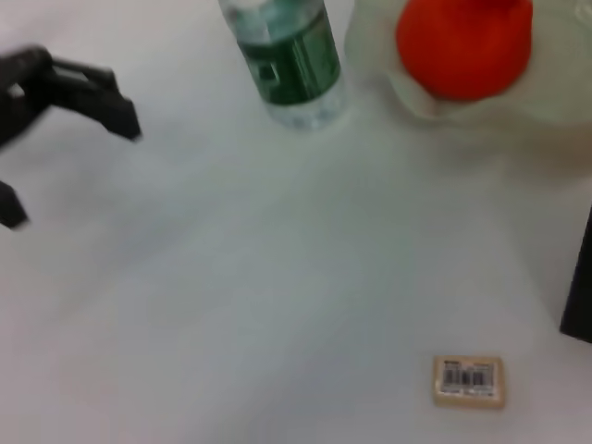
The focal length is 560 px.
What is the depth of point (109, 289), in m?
0.364
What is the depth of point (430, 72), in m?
0.353
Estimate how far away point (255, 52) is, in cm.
33.9
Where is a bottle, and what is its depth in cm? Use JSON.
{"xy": [284, 37], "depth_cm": 32.8}
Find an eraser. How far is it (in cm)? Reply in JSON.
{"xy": [467, 381], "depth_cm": 26.8}
